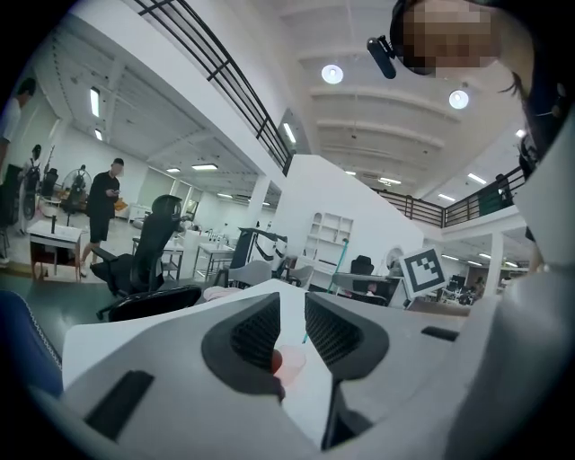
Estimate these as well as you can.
Q: closest to cam between the point at x=354, y=209 and the point at x=245, y=253?
A: point at x=245, y=253
Q: Of the point at x=304, y=147 and the point at x=323, y=252, which has the smaller depth?
A: point at x=323, y=252
Q: If I'm looking through this camera, how far away is the point at x=287, y=123? Answer in meters. No need to be exact. Leave out the unit.
A: 4.1
Q: Camera distance of the point at x=214, y=256? Answer in meters. No need to be exact. Leave out the unit.
A: 2.2
